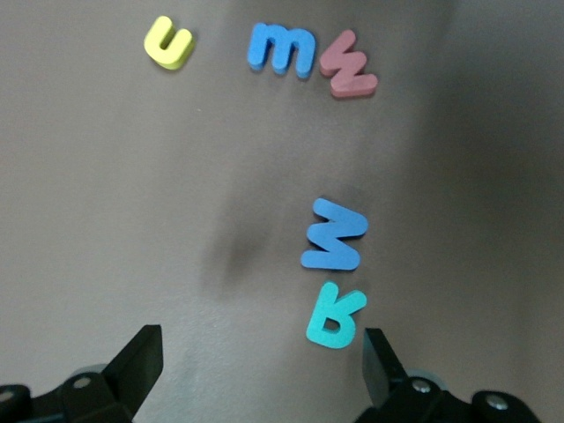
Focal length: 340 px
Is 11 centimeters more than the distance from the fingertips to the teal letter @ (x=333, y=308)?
Yes

